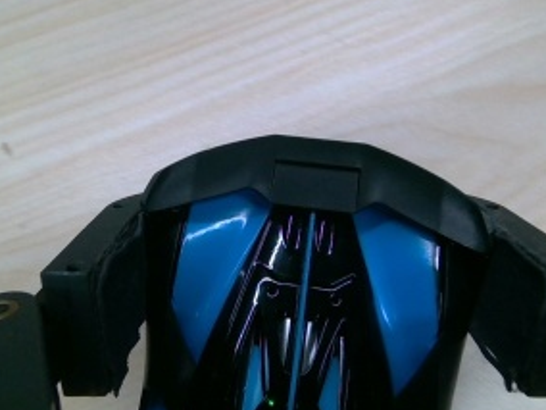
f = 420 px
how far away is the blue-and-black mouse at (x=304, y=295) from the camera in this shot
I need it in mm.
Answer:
77
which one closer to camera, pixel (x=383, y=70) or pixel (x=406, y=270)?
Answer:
pixel (x=406, y=270)
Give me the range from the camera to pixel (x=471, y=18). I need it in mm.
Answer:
146
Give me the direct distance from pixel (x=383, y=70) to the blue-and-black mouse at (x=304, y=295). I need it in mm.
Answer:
95
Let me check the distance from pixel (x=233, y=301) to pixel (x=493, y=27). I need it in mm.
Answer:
133
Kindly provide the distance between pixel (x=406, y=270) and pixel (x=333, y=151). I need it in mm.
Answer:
26
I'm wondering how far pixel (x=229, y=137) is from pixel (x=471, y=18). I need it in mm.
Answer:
95
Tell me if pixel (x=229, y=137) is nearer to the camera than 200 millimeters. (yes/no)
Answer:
yes
